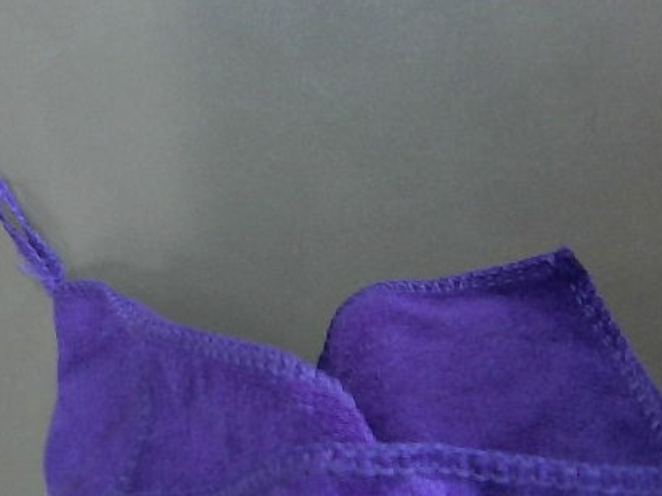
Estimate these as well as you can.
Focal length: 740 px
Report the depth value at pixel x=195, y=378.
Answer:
That's 8.1 inches.
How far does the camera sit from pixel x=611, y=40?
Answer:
I'd estimate 9.0 inches.
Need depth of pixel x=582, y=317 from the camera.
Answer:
Somewhere near 8.6 inches.
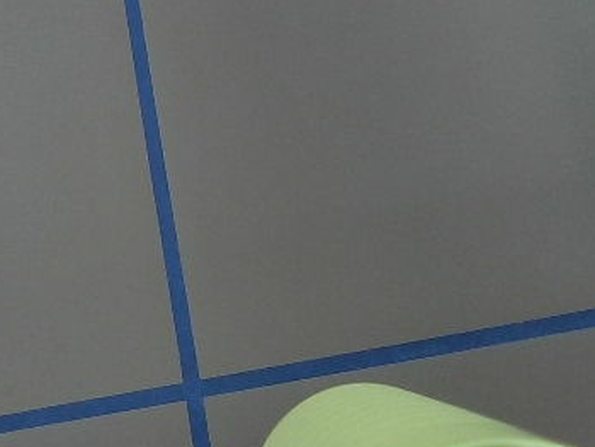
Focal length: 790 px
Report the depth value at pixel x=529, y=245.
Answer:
That's 18.5 inches.
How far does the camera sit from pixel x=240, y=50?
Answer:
I'd estimate 19.6 inches.
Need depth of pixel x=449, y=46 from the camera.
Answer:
Somewhere near 19.4 inches.
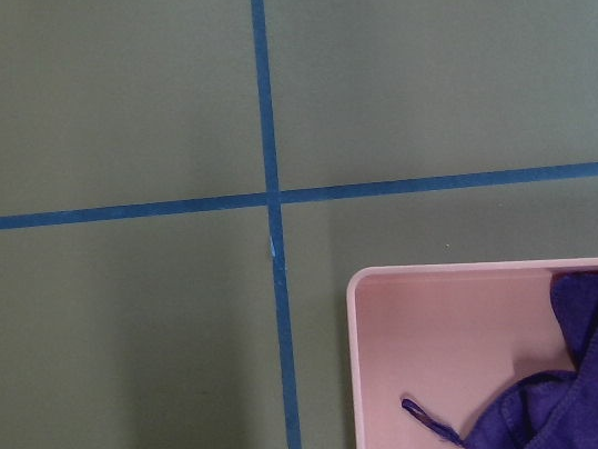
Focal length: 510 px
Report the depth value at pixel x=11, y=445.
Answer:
That's 14.9 inches.
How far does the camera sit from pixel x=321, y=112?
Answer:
I'd estimate 15.6 inches.
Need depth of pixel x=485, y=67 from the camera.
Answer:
Somewhere near 15.7 inches.
